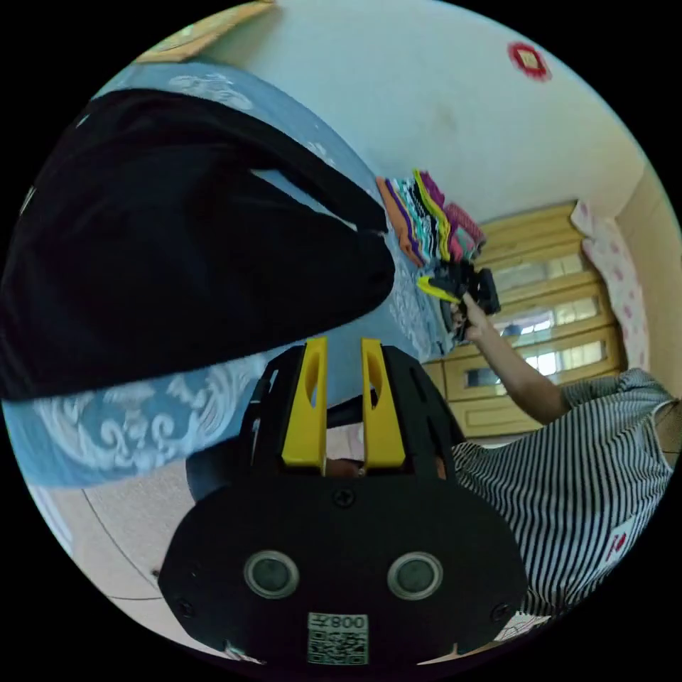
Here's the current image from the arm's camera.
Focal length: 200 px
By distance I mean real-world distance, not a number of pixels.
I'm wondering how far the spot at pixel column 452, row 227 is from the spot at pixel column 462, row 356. approx. 1.90 m
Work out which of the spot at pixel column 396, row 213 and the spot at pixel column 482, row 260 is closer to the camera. the spot at pixel column 396, row 213
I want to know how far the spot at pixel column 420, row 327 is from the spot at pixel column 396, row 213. approx. 0.83 m
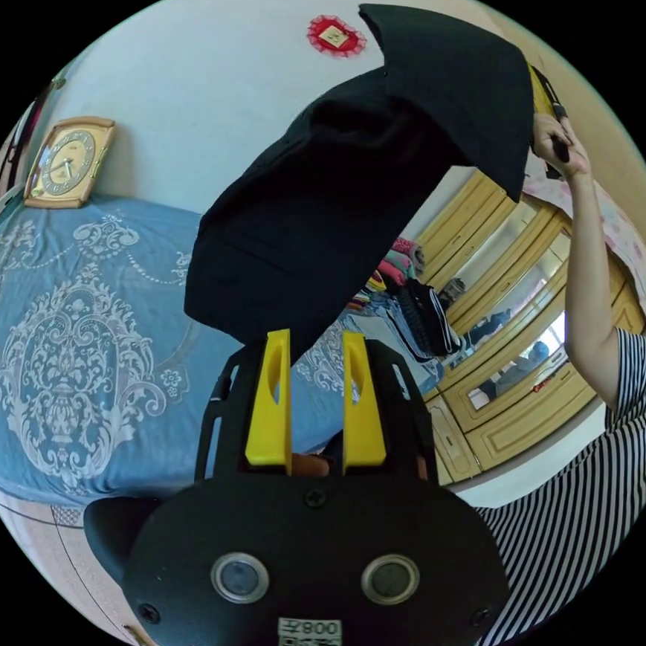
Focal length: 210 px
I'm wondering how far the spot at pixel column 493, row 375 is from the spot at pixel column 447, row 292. approx. 1.12 m
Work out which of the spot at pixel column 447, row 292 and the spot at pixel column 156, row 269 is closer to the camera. the spot at pixel column 156, row 269
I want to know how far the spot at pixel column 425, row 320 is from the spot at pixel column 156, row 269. approx. 1.81 m
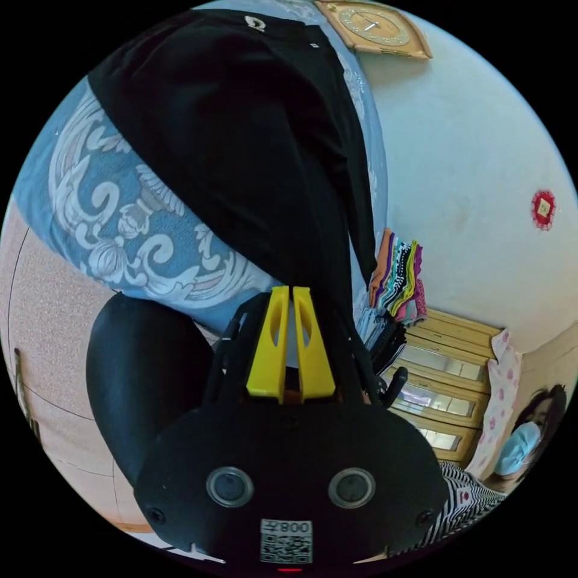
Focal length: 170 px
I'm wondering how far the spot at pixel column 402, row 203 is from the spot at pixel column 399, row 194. approx. 0.10 m
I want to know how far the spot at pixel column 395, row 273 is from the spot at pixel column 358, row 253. approx. 0.81 m
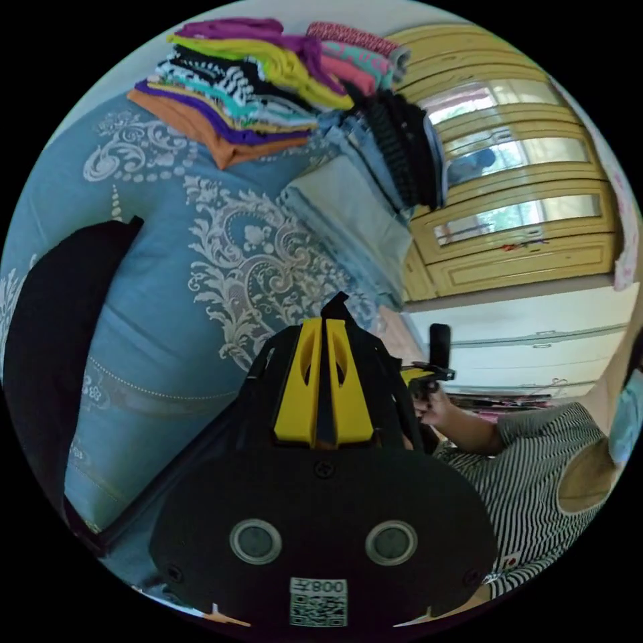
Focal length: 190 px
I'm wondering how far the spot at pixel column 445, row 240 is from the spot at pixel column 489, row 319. approx. 1.33 m
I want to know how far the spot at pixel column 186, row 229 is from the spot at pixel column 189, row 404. approx. 0.38 m
